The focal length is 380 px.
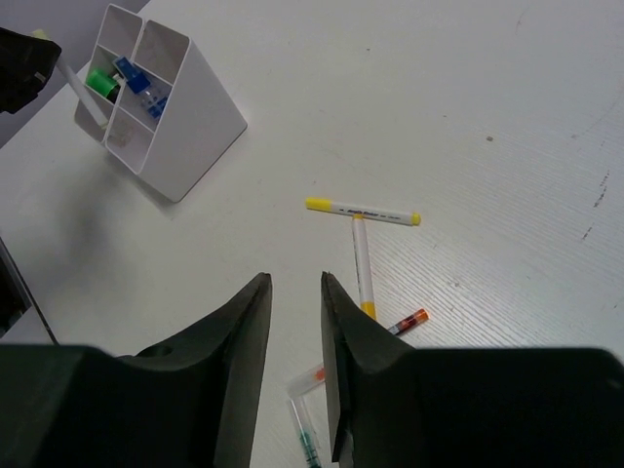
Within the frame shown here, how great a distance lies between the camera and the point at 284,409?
0.341m

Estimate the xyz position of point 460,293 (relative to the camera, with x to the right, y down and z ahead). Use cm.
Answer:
(13.0, 4.7, 33.4)

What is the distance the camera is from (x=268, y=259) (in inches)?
16.16

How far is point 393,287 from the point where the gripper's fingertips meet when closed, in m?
0.223

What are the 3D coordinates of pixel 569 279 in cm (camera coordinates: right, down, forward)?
(21.2, 3.3, 31.1)

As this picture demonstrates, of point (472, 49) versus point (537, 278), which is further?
point (472, 49)

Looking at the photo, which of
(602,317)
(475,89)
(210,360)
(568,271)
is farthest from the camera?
(475,89)

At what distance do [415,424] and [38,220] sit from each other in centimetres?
68.4

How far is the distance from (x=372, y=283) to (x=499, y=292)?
0.360 ft

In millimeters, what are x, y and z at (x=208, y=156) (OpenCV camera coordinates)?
(-131, -105, 481)

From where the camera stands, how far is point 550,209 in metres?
0.338

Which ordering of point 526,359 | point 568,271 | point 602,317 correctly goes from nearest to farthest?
point 526,359 → point 602,317 → point 568,271

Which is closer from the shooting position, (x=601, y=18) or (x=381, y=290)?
(x=381, y=290)

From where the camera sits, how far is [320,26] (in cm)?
53.9

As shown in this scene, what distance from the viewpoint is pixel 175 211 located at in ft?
1.590

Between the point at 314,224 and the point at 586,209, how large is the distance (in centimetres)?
25.0

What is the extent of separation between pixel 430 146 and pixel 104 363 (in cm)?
40.8

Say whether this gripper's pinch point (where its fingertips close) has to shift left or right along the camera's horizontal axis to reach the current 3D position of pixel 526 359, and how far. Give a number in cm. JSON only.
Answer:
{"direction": "right", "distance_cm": 2.5}

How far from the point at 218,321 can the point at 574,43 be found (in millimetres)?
482

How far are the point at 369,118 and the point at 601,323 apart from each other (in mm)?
301

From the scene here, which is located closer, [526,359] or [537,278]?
[526,359]

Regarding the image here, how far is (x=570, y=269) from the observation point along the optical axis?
1.029ft

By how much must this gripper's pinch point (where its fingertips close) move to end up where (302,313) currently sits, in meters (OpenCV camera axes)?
(-0.003, 0.055, 0.224)

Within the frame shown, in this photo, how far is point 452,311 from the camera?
1.082 ft

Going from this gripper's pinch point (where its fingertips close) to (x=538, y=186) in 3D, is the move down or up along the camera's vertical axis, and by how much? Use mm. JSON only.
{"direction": "up", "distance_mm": 66}

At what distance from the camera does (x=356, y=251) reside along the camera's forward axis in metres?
0.379

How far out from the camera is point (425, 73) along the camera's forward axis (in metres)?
0.445
